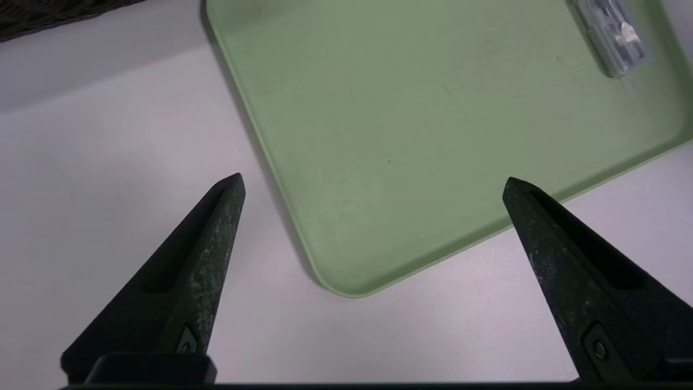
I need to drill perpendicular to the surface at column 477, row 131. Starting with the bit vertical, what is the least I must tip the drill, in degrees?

0

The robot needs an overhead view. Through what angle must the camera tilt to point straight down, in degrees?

9

